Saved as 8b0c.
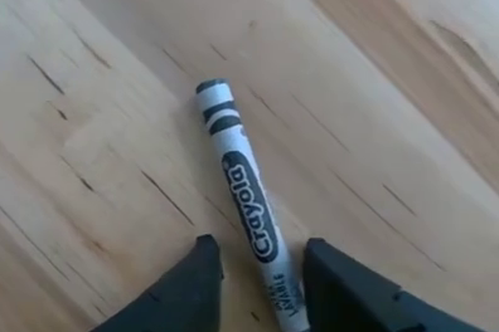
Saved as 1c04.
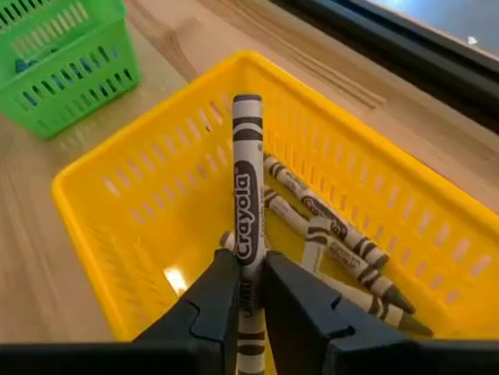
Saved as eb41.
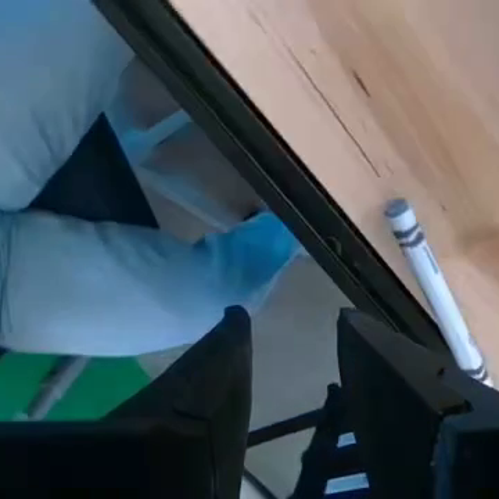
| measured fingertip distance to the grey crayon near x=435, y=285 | 3 inches. |
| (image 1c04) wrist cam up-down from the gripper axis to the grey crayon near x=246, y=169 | 1 inch up. |
